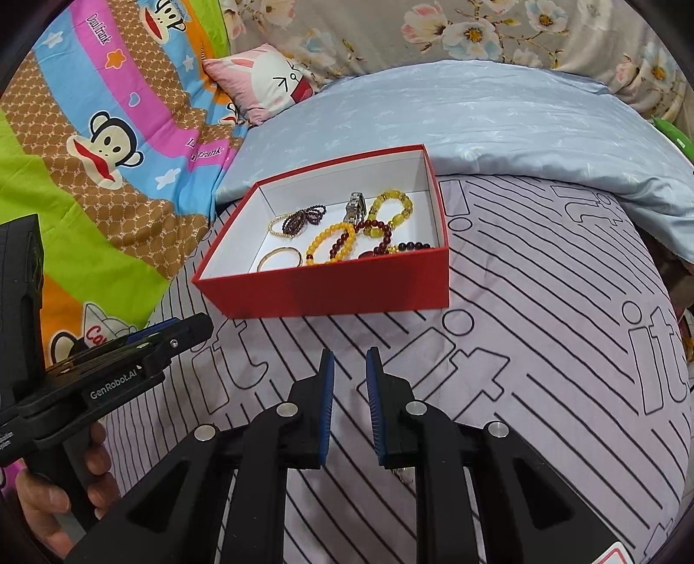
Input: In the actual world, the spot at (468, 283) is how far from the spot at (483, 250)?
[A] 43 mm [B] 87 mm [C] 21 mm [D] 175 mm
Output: [A] 43 mm
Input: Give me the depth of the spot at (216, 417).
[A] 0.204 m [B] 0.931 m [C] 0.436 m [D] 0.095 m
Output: [A] 0.204 m
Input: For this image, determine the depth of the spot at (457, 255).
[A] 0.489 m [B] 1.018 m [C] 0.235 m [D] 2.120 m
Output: [C] 0.235 m
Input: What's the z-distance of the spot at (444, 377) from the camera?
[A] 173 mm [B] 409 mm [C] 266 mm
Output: [A] 173 mm
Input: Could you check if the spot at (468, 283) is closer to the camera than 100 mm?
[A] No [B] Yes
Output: [A] No
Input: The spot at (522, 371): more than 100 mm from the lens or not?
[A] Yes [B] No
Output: [A] Yes
